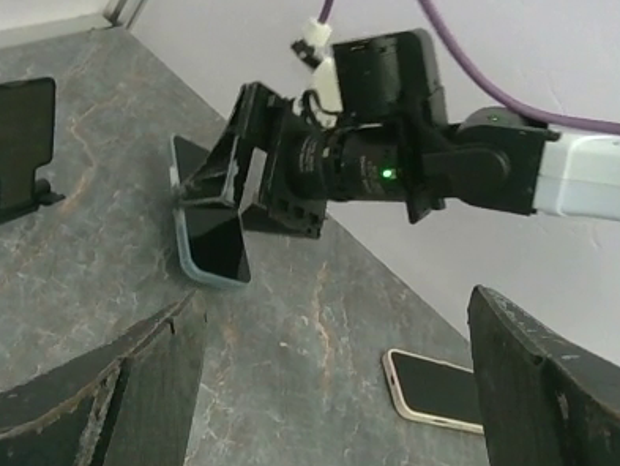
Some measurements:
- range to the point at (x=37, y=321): 433 millimetres.
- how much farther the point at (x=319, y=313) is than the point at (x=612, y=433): 558 millimetres.
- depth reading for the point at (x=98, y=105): 625 millimetres.
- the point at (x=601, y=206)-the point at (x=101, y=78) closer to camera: The point at (x=601, y=206).
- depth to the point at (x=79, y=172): 550 millimetres.
